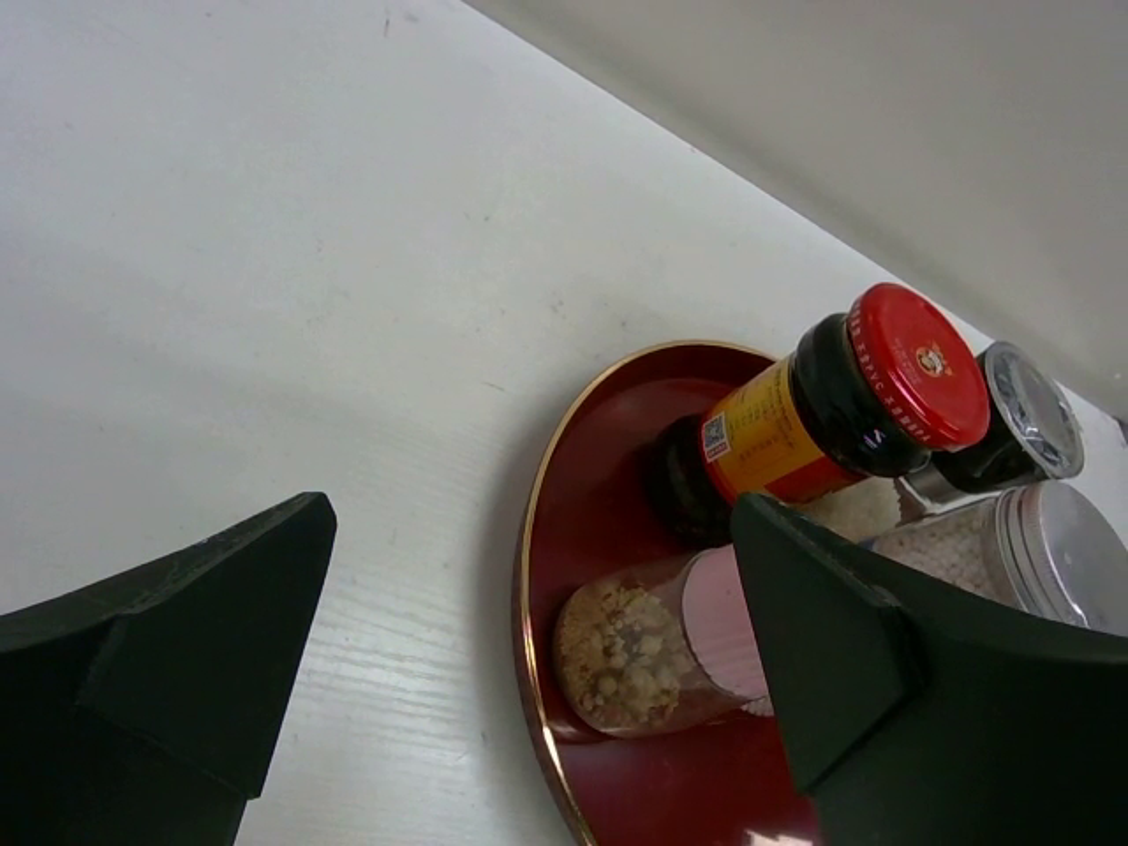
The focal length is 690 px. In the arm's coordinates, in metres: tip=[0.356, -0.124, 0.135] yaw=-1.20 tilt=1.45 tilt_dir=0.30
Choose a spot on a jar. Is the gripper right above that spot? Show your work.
Jar: at (878, 388)
Spot straight below the gripper: (355, 638)
Error right in the image ≈ 0.123 m
Error up in the image ≈ 0.067 m
Image right, in the arm's axes = (cos(yaw), sin(yaw)) = (cos(-1.20), sin(-1.20)) = (0.362, -0.932)
Image up, in the arm's axes = (-sin(yaw), cos(yaw)) = (0.932, 0.362)
Move = error right × image right + error up × image up = 0.123 × (0.362, -0.932) + 0.067 × (0.932, 0.362) = (0.107, -0.090) m
New position = tip + move = (0.356, -0.124) + (0.107, -0.090) = (0.463, -0.214) m
Length of the move = √(0.107² + (-0.090)²) = 0.140 m
Lined up (within 0.02 m)? 0.140 ≥ 0.02, so no
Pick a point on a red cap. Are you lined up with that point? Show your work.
Red cap: at (919, 365)
Spot straight below the gripper: (355, 638)
Error right in the image ≈ 0.140 m
Error up in the image ≈ 0.079 m
Image right, in the arm's axes = (cos(yaw), sin(yaw)) = (cos(-1.20), sin(-1.20)) = (0.362, -0.932)
Image up, in the arm's axes = (-sin(yaw), cos(yaw)) = (0.932, 0.362)
Move = error right × image right + error up × image up = 0.140 × (0.362, -0.932) + 0.079 × (0.932, 0.362) = (0.124, -0.102) m
New position = tip + move = (0.356, -0.124) + (0.124, -0.102) = (0.480, -0.226) m
Length of the move = √(0.124² + (-0.102)²) = 0.161 m
Lined up (within 0.02 m)? 0.161 ≥ 0.02, so no
